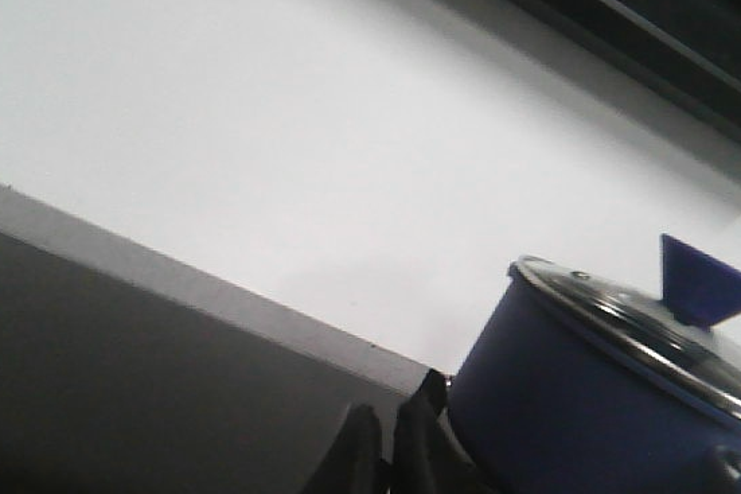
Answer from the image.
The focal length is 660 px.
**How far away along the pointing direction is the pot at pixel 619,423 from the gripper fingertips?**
12.9cm

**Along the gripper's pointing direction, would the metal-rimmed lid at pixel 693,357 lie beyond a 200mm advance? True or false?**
False

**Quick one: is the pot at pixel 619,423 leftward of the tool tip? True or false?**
False

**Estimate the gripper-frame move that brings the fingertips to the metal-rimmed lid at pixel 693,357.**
12.8cm right / 6.2cm down / 14.6cm forward

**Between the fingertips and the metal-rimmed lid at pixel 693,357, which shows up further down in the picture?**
The fingertips

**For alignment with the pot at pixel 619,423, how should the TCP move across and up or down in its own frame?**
9.4cm right / 8.2cm down

